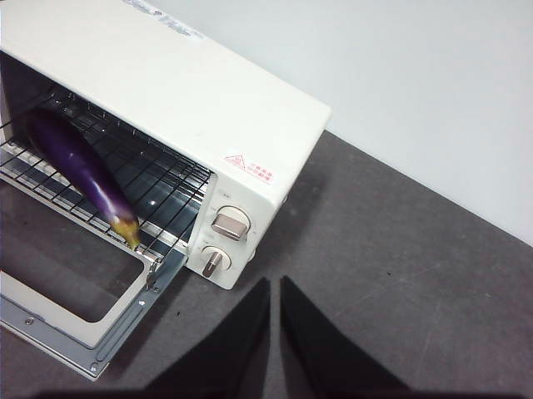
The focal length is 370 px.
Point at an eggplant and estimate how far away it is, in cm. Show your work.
Position in the image: (62, 145)
Endpoints: (30, 112), (139, 225)
Span in pixels = √((139 - 30)² + (225 - 112)²) = 157 px
Real span ≈ 18.0 cm
Distance = focal length × real span / span in pixels = 370 × 18.0 / 157 = 42.4 cm
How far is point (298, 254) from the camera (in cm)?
58.0
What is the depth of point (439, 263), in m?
0.678
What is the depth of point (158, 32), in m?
0.454
